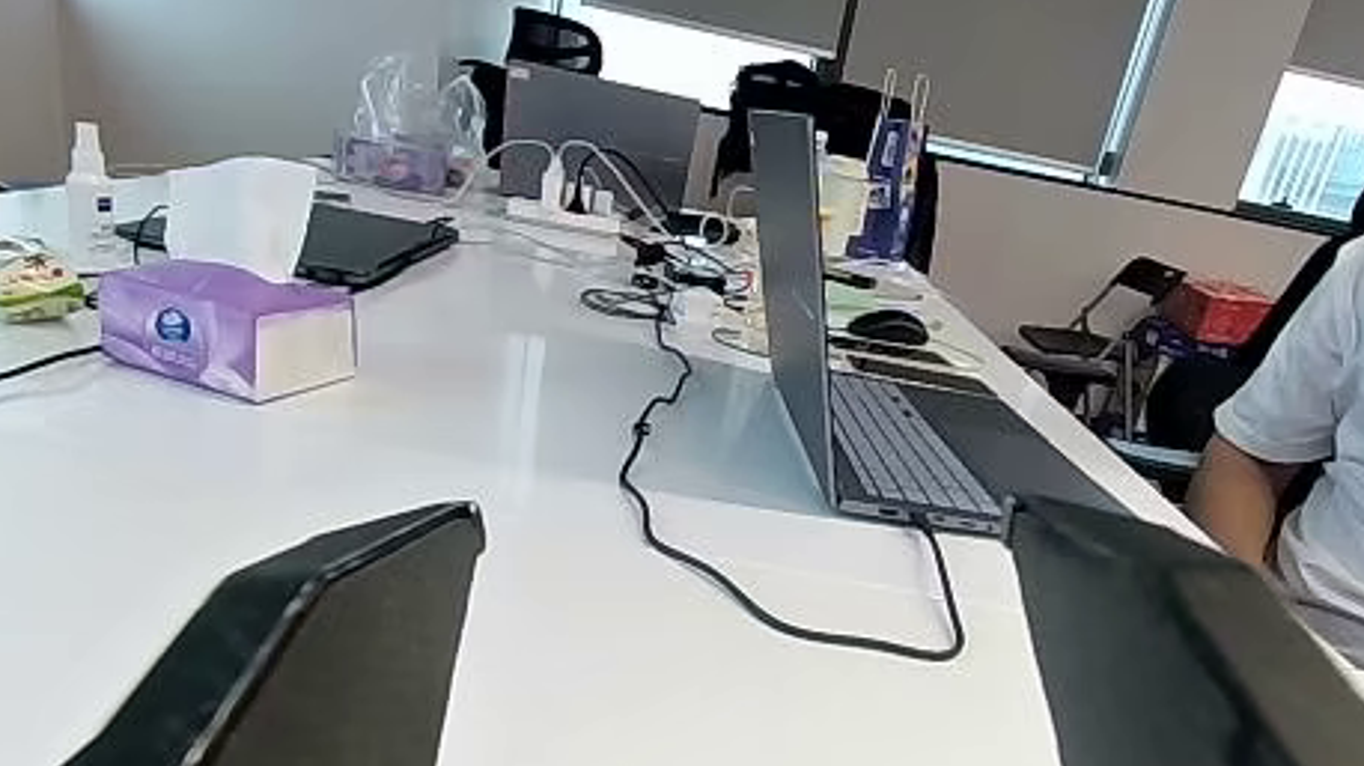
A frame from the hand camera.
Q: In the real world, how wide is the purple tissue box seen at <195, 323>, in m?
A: Best guess: 0.080 metres.
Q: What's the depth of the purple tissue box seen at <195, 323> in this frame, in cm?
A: It's roughly 57.3 centimetres from the lens.
